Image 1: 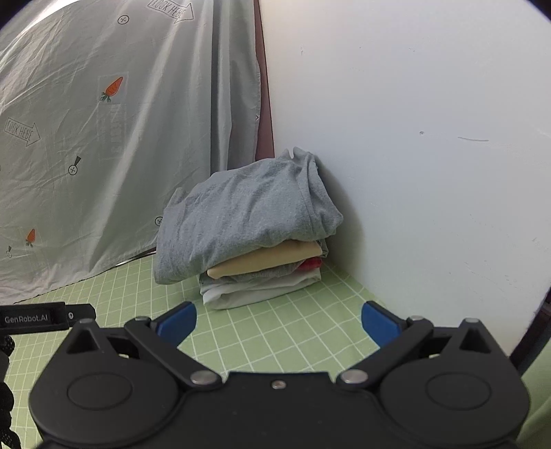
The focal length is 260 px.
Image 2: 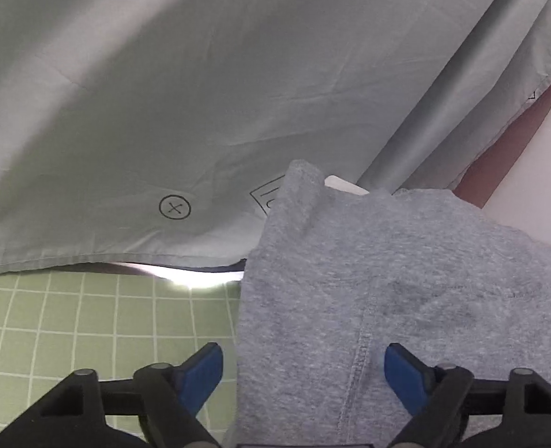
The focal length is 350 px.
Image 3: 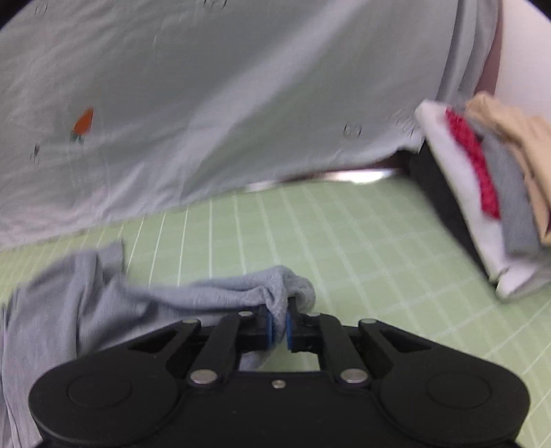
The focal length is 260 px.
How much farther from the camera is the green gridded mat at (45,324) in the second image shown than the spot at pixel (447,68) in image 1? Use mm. 92 mm
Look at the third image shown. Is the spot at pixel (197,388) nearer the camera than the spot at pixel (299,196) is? yes
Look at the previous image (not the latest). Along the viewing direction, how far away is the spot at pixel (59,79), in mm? approximately 197 mm
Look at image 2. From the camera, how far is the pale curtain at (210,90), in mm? approximately 235 mm
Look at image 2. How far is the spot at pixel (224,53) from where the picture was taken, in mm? approximately 219 mm
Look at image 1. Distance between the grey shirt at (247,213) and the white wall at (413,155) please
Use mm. approximately 255 mm
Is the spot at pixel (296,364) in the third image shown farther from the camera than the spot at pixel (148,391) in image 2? yes
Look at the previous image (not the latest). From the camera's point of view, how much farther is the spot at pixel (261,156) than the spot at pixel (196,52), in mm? approximately 65 mm
